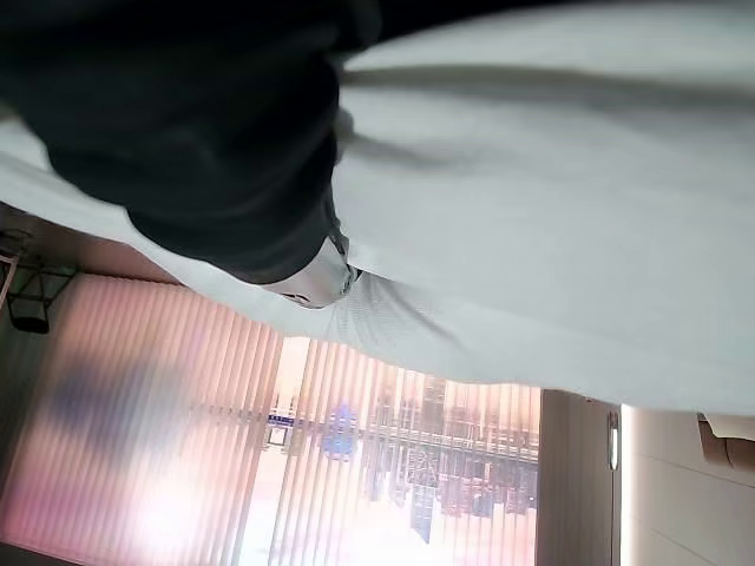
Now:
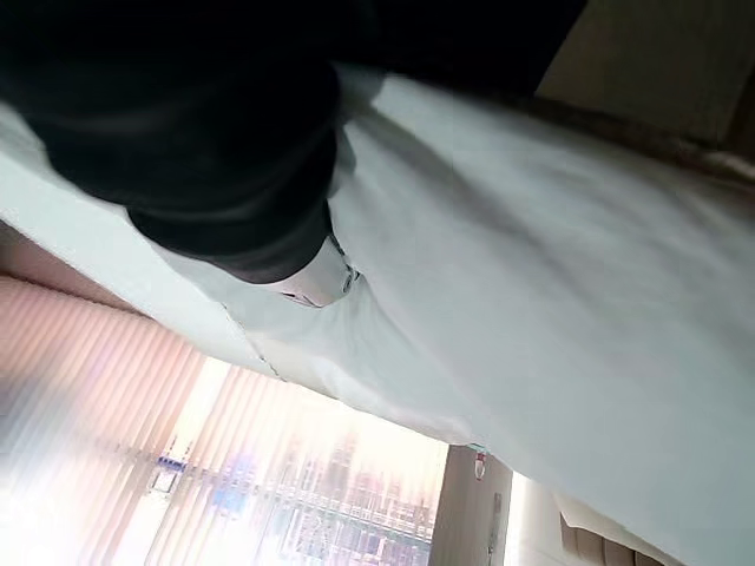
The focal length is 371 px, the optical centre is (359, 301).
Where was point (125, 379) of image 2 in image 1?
[221, 350]
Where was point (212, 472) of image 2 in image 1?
[318, 423]
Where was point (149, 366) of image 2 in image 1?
[238, 336]
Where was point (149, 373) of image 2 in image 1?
[240, 342]
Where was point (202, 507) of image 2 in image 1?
[316, 454]
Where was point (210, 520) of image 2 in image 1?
[326, 464]
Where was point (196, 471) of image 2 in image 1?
[303, 423]
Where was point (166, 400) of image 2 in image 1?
[262, 364]
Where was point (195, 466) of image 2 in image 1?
[301, 419]
